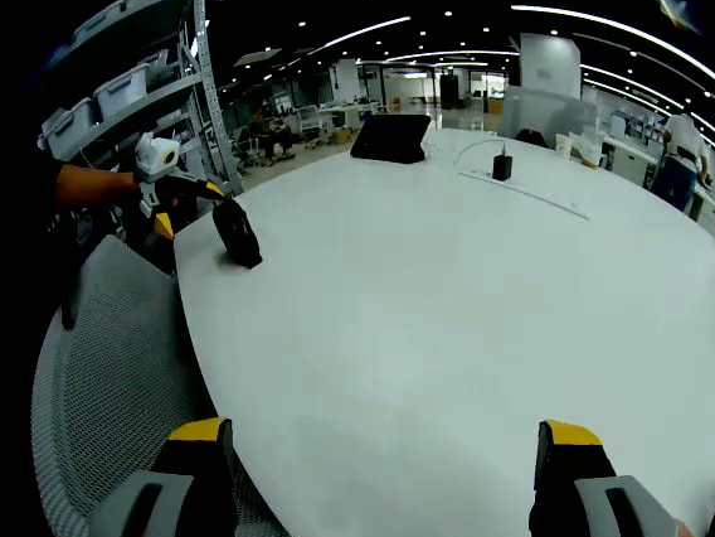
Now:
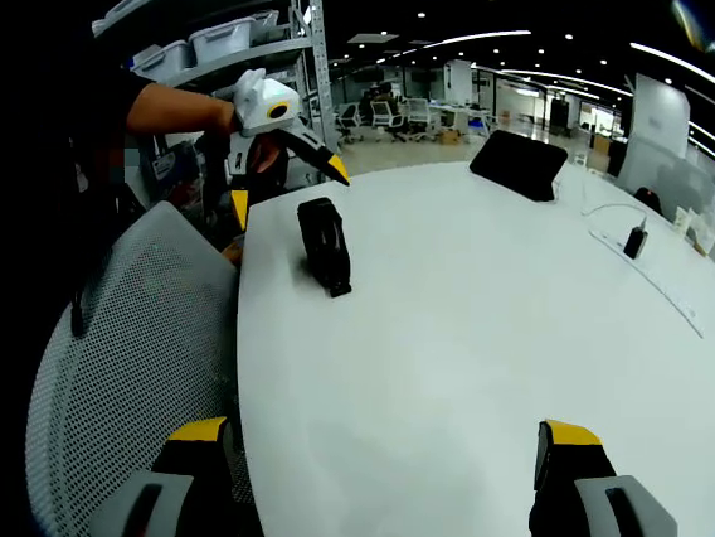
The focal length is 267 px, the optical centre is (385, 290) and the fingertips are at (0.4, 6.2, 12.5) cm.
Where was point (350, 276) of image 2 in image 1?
[259, 250]
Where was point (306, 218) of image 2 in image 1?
[219, 218]
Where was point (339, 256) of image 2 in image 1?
[248, 238]
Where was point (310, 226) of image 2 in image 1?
[223, 222]
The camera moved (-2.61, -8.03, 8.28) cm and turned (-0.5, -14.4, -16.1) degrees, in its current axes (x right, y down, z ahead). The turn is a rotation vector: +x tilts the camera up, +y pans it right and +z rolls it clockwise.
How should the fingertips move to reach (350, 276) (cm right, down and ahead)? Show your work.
In image 1: (259, 250)
Lens distortion: too large to triangulate
Estimated depth ≈ 31.3 cm
Right of the camera = (x − centre x) × depth / focal length = (350 − 385) × 31.3 / 267 = -4.1 cm
Down from the camera = (y − centre y) × depth / focal length = (276 − 290) × 31.3 / 267 = -1.6 cm
Offset = (right, down, depth) − fingertips = (-4.1, -1.6, 31.3) − (0.4, 6.2, 12.5) = (-4.5, -7.8, 18.8) cm
Would the fingertips close on that exact spot? no
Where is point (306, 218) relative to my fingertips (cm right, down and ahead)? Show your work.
In image 1: (219, 218)
Lens distortion: too large to triangulate
Estimated depth ≈ 28.4 cm
Right of the camera ≈ -9.0 cm
Down from the camera ≈ -8.1 cm
Offset = (right, down, depth) − fingertips = (-9.0, -8.1, 28.4) − (0.4, 6.2, 12.5) = (-9.4, -14.3, 15.9) cm
Would the fingertips close on that exact spot? no
